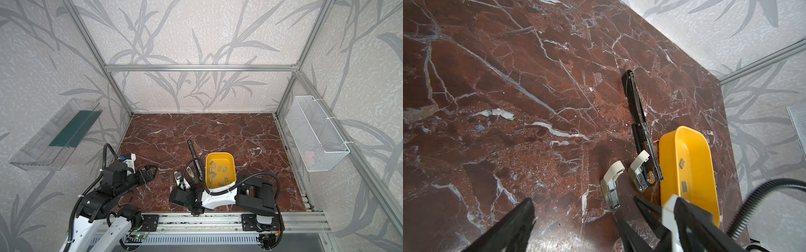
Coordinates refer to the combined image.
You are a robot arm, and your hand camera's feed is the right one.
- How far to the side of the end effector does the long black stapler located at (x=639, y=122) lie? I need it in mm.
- Right: 96 millimetres
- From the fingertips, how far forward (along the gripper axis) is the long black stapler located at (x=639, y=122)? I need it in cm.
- 26.3 centimetres
